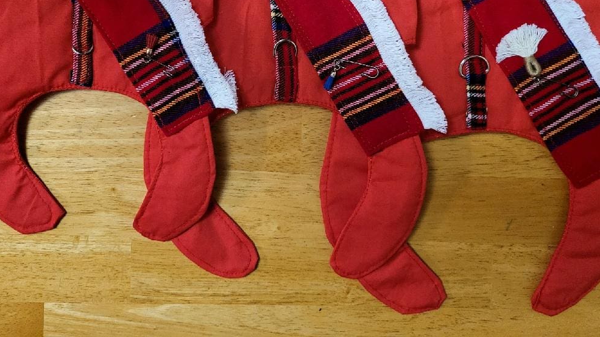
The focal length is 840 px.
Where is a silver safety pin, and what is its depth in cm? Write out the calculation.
Location: (341, 65)
Edge pixels: (325, 78), (378, 67)
Size in pixels = √((378 - 325)² + (78 - 67)²) = 54 px
Physical size ≈ 3.9 cm
Depth = focal length × physical size / size in pixels = 840 × 3.9 / 54 = 60.7 cm
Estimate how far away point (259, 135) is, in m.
0.66
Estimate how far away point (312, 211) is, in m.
0.66
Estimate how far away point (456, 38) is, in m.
0.64
